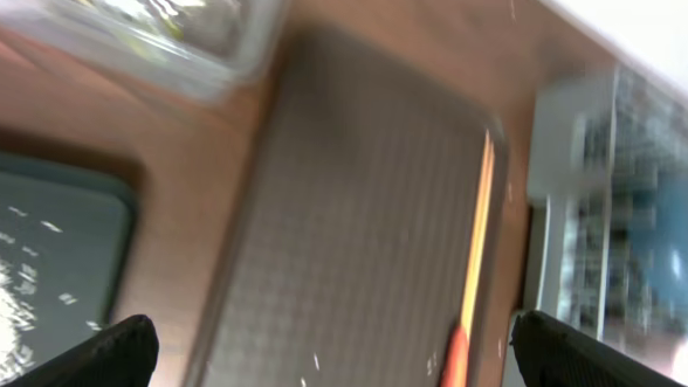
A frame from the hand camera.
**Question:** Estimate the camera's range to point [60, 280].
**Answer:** Around 0.262 meters.

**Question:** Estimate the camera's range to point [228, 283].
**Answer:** Around 0.318 meters.

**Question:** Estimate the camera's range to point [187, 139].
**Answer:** Around 0.316 meters.

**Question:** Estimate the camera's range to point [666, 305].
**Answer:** Around 0.510 meters.

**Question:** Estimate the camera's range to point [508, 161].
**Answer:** Around 0.499 meters.

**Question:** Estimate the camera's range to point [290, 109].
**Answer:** Around 0.361 meters.

